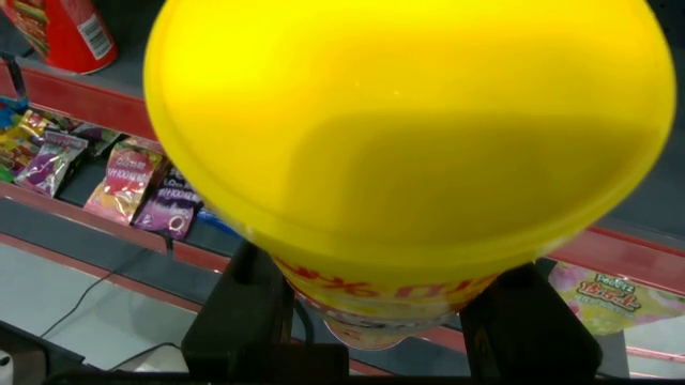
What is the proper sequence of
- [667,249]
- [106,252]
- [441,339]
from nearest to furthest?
1. [667,249]
2. [441,339]
3. [106,252]

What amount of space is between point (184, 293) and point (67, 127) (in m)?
0.533

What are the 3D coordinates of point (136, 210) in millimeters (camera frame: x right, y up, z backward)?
(-420, -30, -720)

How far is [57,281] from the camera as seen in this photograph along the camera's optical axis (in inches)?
43.96

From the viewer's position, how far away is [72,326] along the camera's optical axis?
1.064 m

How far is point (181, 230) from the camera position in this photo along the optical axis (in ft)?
2.283

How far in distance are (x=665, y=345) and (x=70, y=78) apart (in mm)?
1450

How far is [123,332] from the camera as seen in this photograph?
1.060 meters

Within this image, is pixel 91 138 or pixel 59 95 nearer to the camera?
pixel 59 95

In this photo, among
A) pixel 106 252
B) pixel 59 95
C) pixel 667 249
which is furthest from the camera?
pixel 106 252

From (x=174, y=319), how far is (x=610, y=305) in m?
1.088

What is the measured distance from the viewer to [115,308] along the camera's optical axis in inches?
42.75

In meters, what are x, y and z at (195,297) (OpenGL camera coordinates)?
(-0.432, -0.303, -1.041)

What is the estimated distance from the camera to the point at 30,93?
1.186 feet

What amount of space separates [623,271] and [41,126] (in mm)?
1080

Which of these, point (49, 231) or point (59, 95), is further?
point (49, 231)

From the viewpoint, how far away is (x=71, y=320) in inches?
42.17

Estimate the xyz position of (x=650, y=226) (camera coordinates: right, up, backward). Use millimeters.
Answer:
(245, -24, -280)

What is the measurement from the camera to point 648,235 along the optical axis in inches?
10.86

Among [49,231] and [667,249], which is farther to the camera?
[49,231]

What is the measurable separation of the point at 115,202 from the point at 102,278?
51.5 cm

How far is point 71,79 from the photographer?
0.338 m

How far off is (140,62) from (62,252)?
1047 millimetres
